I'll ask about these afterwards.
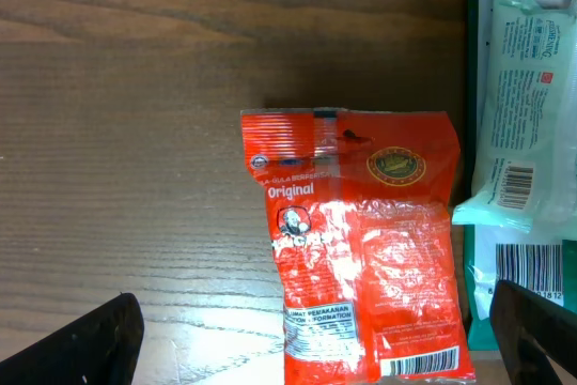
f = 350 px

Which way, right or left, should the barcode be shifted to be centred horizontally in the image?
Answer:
left
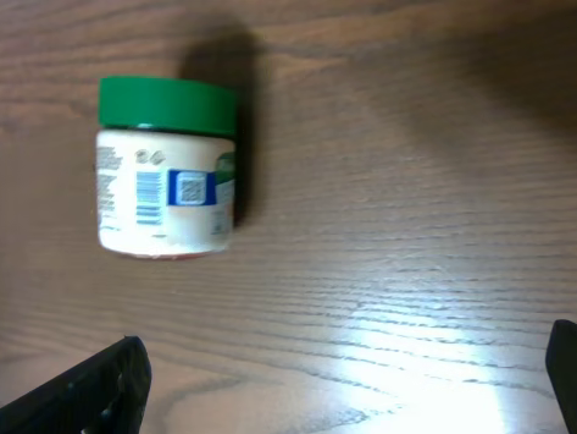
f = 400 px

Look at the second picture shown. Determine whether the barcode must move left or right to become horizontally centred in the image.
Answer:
right
